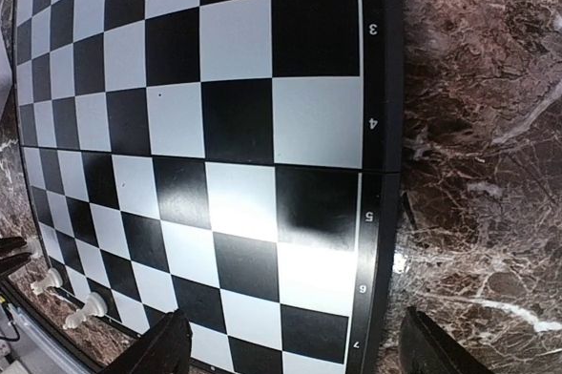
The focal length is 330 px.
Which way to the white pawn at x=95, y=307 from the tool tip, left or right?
Left
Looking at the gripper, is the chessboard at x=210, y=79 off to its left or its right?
Left
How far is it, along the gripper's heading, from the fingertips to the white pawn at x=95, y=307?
Around 6.5 cm
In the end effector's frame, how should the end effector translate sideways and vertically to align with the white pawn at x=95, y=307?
Left: 14.3 cm, down: 8.7 cm
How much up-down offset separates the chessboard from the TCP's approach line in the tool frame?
Up: 6.5 cm
